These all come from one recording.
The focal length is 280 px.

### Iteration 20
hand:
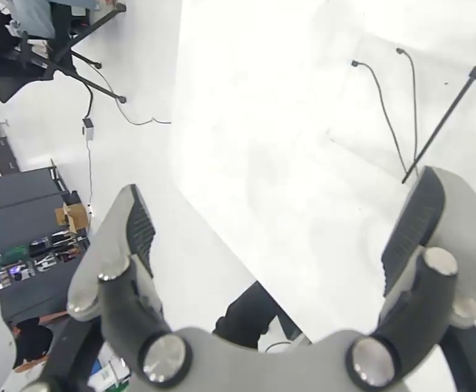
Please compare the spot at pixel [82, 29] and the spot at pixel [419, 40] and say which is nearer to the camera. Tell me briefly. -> the spot at pixel [419, 40]
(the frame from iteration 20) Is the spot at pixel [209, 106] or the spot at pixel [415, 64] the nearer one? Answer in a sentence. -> That would be the spot at pixel [415, 64].
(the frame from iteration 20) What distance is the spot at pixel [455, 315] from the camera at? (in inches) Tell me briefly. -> 2.7 in, roughly.

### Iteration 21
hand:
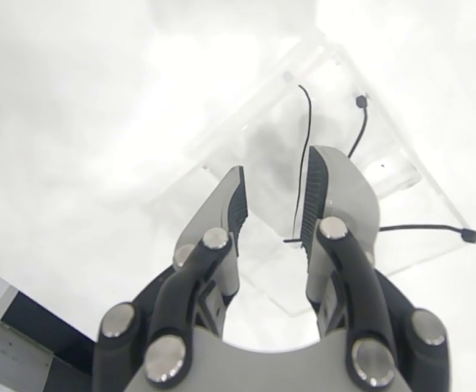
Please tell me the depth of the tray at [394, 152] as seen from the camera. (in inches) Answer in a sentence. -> I'd estimate 5.0 in.
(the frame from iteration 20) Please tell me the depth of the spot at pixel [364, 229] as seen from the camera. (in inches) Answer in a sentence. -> I'd say 9.0 in.

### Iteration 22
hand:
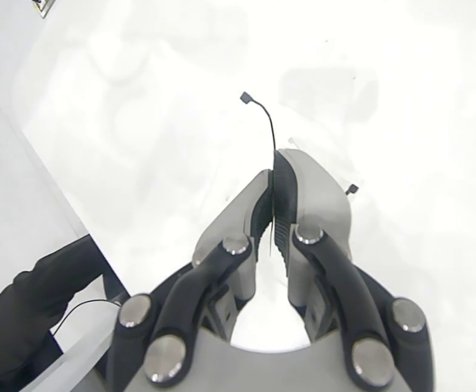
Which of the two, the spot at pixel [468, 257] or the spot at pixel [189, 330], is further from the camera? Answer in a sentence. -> The spot at pixel [468, 257] is further.

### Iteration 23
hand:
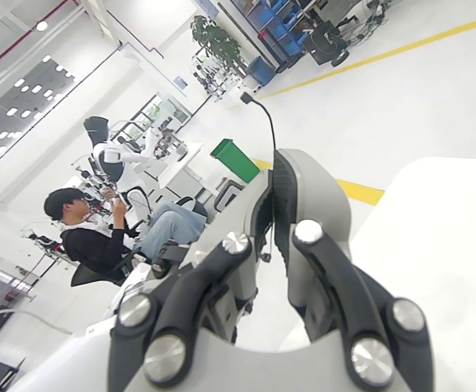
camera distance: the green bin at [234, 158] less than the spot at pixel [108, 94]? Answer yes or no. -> Yes
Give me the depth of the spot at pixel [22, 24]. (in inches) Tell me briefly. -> Roughly 198.5 in from the viewpoint.
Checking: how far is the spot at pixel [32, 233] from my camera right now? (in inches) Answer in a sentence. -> It's about 233.1 in away.
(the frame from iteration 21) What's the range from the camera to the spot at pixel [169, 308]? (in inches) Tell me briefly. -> Close to 2.9 in.
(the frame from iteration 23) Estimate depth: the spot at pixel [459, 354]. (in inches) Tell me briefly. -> Approximately 10.6 in.
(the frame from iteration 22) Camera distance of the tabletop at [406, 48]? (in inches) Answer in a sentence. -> I'd say 6.2 in.
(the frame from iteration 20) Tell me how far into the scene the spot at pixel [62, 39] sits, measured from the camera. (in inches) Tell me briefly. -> Roughly 70.3 in from the viewpoint.
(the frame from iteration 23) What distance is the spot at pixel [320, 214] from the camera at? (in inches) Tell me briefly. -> Around 3.7 in.
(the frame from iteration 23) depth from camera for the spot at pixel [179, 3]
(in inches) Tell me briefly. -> Looks like 227.2 in.
